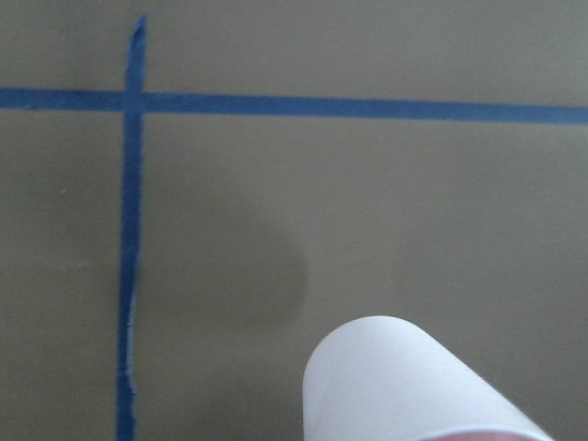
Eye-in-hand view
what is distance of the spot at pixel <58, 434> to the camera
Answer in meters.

Somewhere near 0.249 m.

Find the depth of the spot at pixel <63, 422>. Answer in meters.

Its depth is about 0.250 m.

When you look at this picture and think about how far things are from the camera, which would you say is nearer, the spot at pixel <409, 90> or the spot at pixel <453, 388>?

The spot at pixel <453, 388> is in front.

